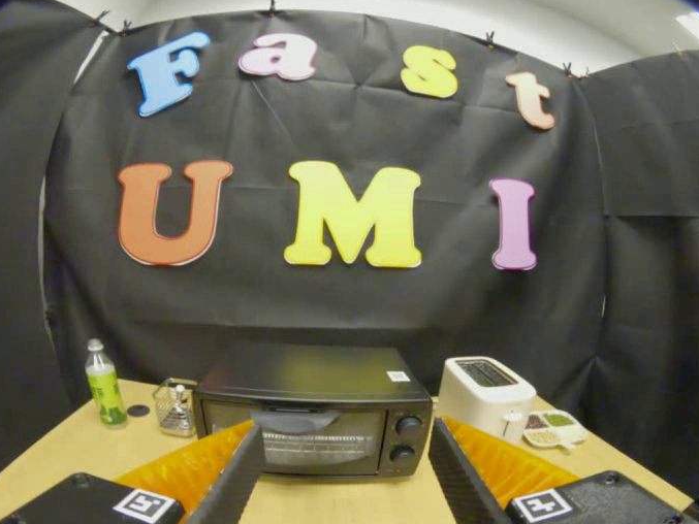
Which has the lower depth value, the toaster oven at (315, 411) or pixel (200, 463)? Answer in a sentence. From the camera's viewpoint, the closer of the toaster oven at (315, 411) and pixel (200, 463) is pixel (200, 463).
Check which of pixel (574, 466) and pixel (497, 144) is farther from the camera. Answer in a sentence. Of the two, pixel (574, 466) and pixel (497, 144), the farther is pixel (497, 144).
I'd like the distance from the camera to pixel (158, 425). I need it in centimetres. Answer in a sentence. From where the picture was taken, pixel (158, 425) is about 51.6 centimeters away.
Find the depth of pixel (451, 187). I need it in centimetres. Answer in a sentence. The camera sees pixel (451, 187) at a depth of 92.7 centimeters.
